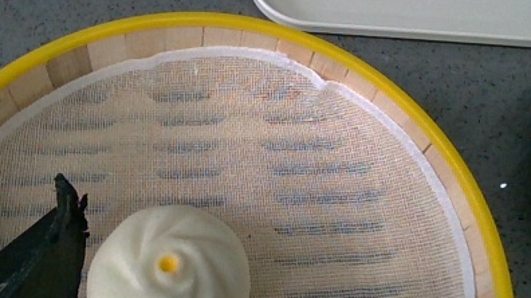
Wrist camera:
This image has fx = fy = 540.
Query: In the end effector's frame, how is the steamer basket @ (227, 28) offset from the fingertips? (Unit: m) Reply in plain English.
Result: Measured from the fingertips in the gripper frame, the steamer basket @ (227, 28) lies 0.020 m left, 0.024 m down and 0.149 m forward.
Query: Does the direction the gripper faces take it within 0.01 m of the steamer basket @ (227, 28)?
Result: no
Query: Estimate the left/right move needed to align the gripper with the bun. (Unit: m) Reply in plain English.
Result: The sideways correction needed to align the end effector with the bun is 0.036 m left.
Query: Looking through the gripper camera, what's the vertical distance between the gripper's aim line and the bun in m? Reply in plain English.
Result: Viewed through the wrist-mounted camera, the bun is displaced vertically from the gripper's boresight by 0.069 m down.
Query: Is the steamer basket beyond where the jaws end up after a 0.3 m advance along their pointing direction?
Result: no
